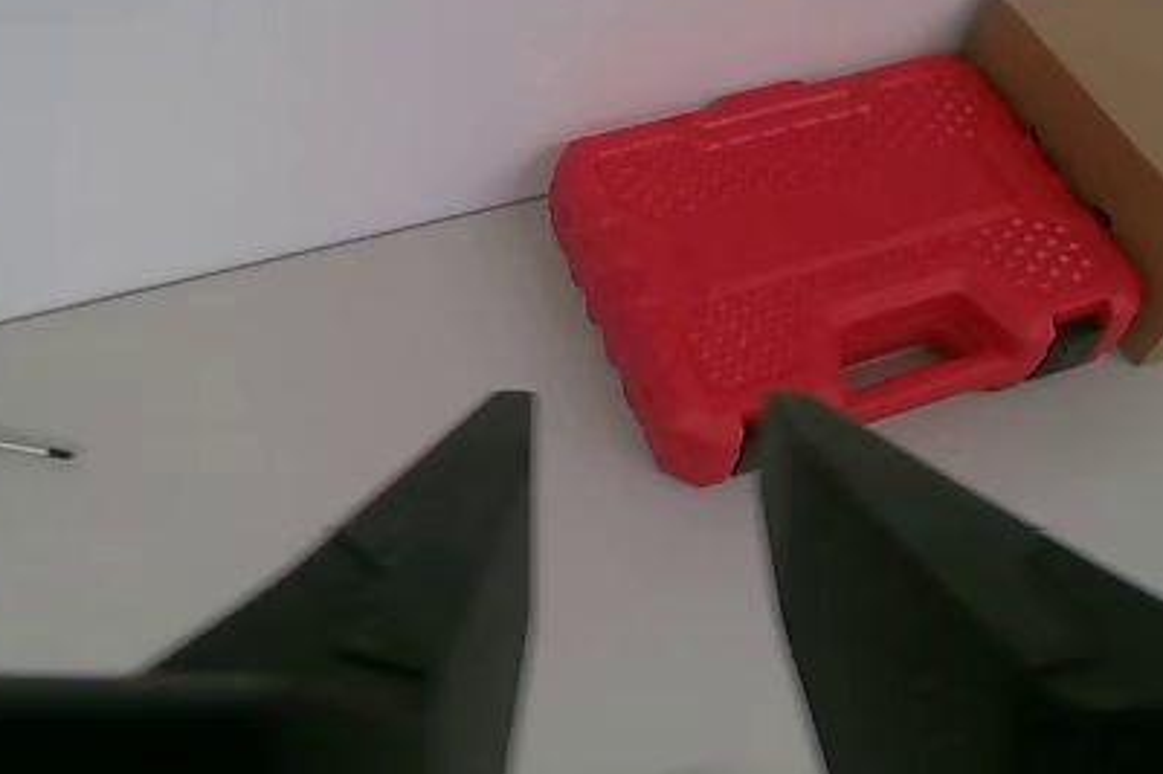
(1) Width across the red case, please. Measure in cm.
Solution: 26.9 cm
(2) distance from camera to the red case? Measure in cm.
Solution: 60.8 cm
